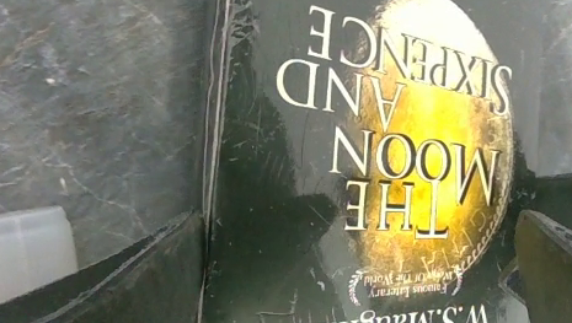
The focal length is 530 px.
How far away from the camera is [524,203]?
0.22 metres

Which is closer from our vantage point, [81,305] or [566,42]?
[81,305]

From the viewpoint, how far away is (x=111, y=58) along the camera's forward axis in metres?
0.16

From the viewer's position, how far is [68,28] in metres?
0.15

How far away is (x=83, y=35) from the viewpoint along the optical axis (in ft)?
0.51

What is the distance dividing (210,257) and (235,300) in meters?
0.01

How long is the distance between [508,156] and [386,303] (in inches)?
3.26

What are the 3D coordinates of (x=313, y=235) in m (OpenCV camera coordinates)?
(0.009, 0.022, 0.162)

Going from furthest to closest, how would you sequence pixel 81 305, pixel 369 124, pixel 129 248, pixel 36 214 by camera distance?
pixel 369 124, pixel 36 214, pixel 129 248, pixel 81 305

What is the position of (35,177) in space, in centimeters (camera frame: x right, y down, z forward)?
(-6.5, 0.4, 15.1)

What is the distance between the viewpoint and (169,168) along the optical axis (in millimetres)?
168

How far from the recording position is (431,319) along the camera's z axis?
18.8 centimetres

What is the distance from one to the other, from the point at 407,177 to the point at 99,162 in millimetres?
96

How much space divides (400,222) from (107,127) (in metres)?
0.10

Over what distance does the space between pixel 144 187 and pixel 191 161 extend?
16mm

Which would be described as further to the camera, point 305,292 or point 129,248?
point 305,292

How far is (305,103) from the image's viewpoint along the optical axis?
0.16m

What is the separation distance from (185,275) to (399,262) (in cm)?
8.0

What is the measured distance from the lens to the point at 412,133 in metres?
0.18

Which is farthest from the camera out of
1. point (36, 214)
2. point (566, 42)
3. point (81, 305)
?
point (566, 42)

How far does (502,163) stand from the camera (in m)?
0.21

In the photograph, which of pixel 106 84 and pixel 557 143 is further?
pixel 557 143

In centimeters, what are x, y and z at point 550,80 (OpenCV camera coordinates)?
(14.0, -4.3, 26.3)
